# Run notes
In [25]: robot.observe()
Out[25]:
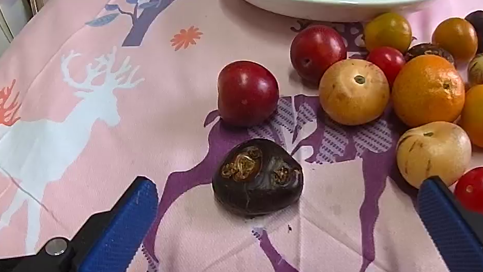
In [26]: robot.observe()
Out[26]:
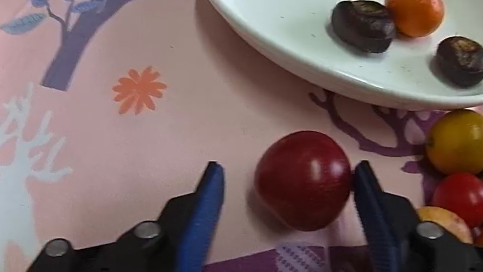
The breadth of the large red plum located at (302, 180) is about 3.7 cm.
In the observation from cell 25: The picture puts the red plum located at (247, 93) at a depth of 18.6 cm.
